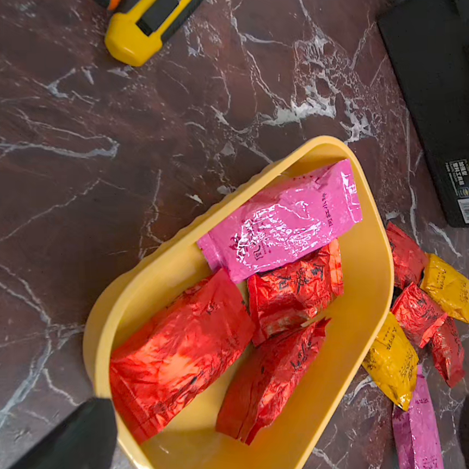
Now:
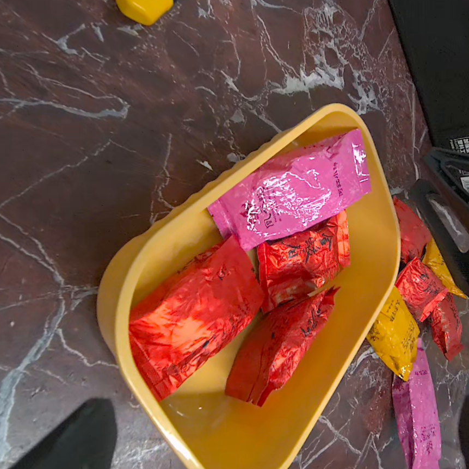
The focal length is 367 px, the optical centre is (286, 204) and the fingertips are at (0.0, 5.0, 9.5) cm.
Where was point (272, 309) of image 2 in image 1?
[263, 341]
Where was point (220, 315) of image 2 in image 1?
[207, 350]
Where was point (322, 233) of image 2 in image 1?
[314, 263]
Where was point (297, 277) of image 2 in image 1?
[289, 308]
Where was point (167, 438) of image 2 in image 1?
out of view
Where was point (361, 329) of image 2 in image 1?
[353, 361]
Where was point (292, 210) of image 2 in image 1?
[282, 241]
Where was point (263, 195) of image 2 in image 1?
[252, 227]
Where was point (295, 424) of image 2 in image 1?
[285, 461]
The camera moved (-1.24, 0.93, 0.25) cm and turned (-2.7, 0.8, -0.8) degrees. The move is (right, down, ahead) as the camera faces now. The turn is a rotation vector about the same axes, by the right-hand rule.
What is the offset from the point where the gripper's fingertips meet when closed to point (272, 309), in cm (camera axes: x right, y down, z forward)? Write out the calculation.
Match in image 1: (263, 341)
Lens distortion: small
With the camera's turn undone = (263, 341) rotated by (2.7, -0.8, 0.8) degrees = (257, 321)
Parallax in x = 257 - 272 = -15 px
Pixels from centre = 257 - 286 = -29 px
Depth = (focal length * move right - pixels from centre * move ahead) / parallax = (367 * (-1.24) - (-29) * 0.25) / (-15) = (-455.08 - (-7.25)) / (-15) = -447.83 / (-15) = 29.9 cm
Right of the camera ≈ -1.2 cm
Down from the camera ≈ 8.1 cm
Offset = (right, down, depth) - fingertips = (-1.2, 8.1, 29.9) - (0.0, 5.0, 9.5) = (-1.2, 3.1, 20.4) cm
Would closing now pinch that exact spot? no
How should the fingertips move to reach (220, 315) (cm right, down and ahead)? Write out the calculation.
Match in image 1: (207, 350)
Lens distortion: small
With the camera's turn undone = (207, 350) rotated by (2.7, -0.8, 0.8) degrees = (201, 330)
Parallax in x = 201 - 220 = -19 px
Pixels from centre = 201 - 286 = -85 px
Depth = (focal length * move right - pixels from centre * move ahead) / parallax = (367 * (-1.24) - (-85) * 0.25) / (-19) = (-455.08 - (-21.25)) / (-19) = -433.83 / (-19) = 22.8 cm
Right of the camera ≈ -4.1 cm
Down from the camera ≈ 6.5 cm
Offset = (right, down, depth) - fingertips = (-4.1, 6.5, 22.8) - (0.0, 5.0, 9.5) = (-4.1, 1.5, 13.3) cm
Would closing now pinch that exact spot? no
